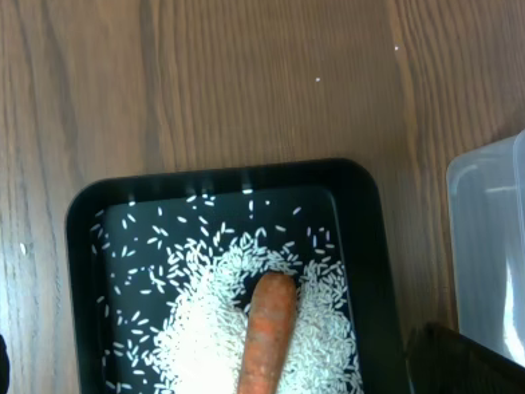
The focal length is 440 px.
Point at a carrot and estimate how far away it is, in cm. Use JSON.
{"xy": [275, 295], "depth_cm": 26.4}
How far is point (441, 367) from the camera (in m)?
0.080
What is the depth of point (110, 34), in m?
0.295
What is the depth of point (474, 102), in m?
0.340
